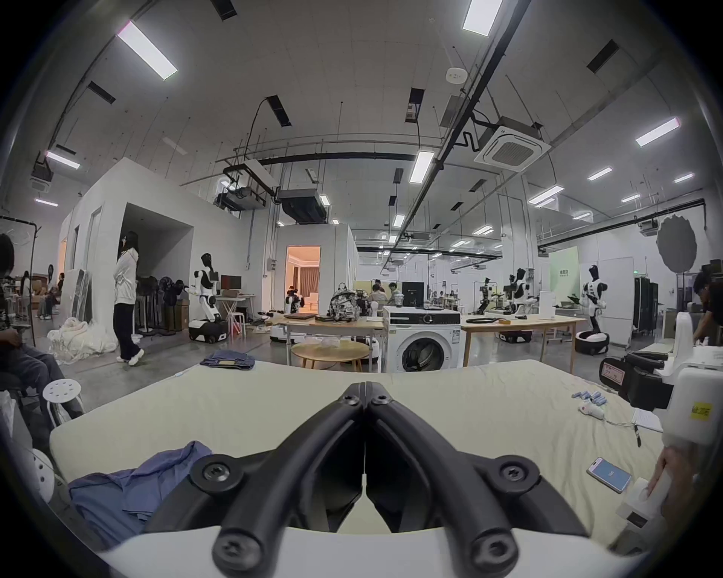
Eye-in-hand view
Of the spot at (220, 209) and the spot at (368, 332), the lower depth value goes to the spot at (368, 332).
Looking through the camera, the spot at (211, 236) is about 4.52 m away.
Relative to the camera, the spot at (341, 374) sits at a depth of 1.07 m.
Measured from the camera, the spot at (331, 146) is 5.32 m away.
